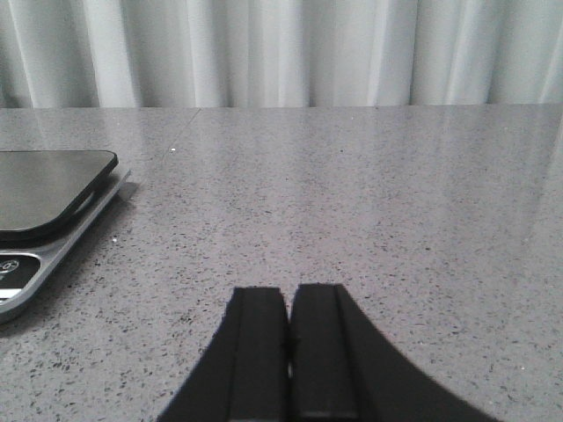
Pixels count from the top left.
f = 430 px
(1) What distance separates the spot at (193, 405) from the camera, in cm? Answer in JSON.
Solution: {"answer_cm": 6.7}
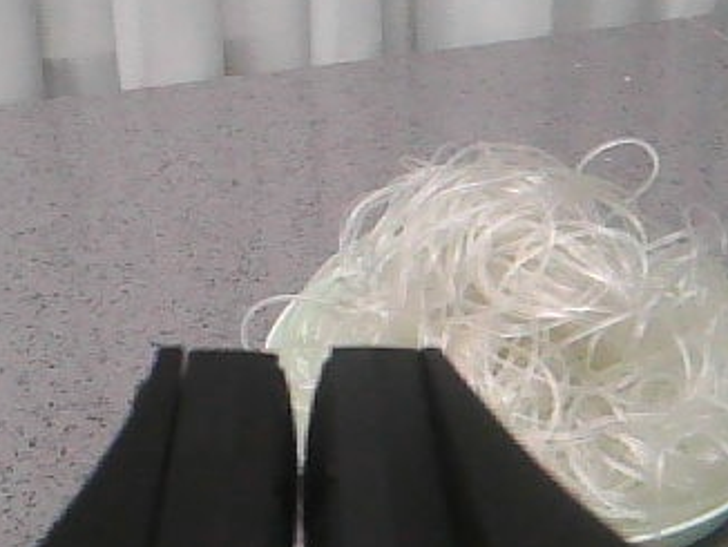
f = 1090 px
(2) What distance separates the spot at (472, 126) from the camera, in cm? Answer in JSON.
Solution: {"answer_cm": 63.5}
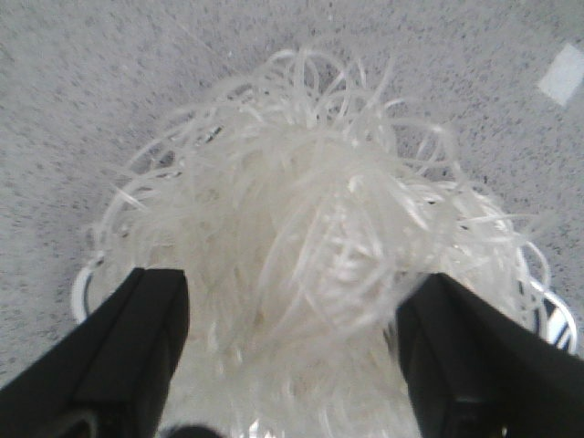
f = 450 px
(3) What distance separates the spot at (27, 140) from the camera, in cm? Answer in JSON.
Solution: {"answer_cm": 23.6}
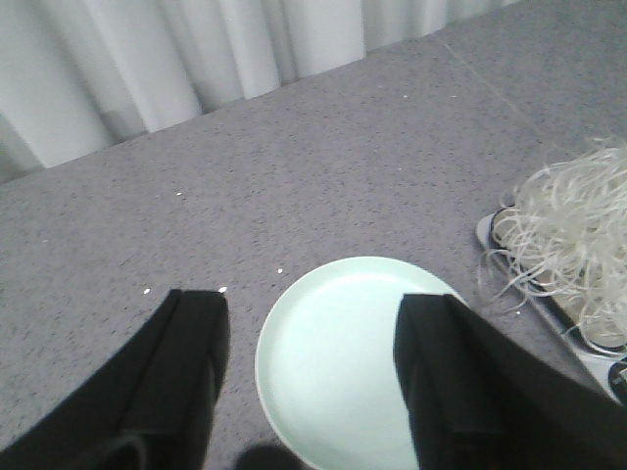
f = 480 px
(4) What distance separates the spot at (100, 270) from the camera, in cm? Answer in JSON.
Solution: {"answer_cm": 48.8}
